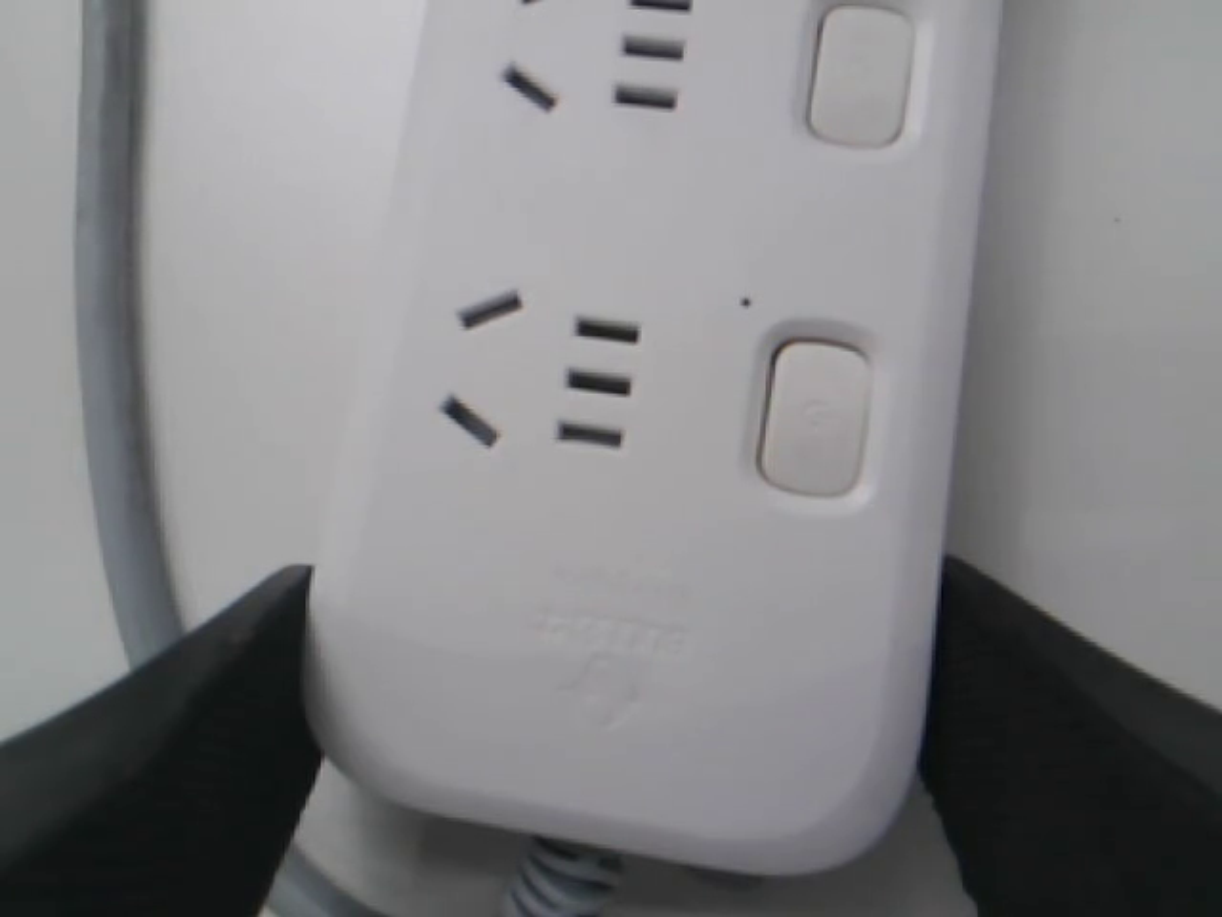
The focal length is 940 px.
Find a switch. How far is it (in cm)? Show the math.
Location: (812, 449)
Opposite edges: (806, 493), (826, 345)
Size in pixels = √((826 - 806)² + (493 - 345)²) = 149 px
Actual size ≈ 1.7 cm
Depth = focal length · actual size / size in pixels = 940 · 1.7 / 149 = 10.7 cm
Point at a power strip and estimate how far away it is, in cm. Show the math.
Location: (625, 587)
Opposite edges: (362, 380), (949, 444)
Size in pixels = √((949 - 362)² + (444 - 380)²) = 590 px
Actual size ≈ 6.6 cm
Depth = focal length · actual size / size in pixels = 940 · 6.6 / 590 = 10.5 cm
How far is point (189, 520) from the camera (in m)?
0.145
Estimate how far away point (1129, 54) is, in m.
0.143
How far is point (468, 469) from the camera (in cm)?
10.4
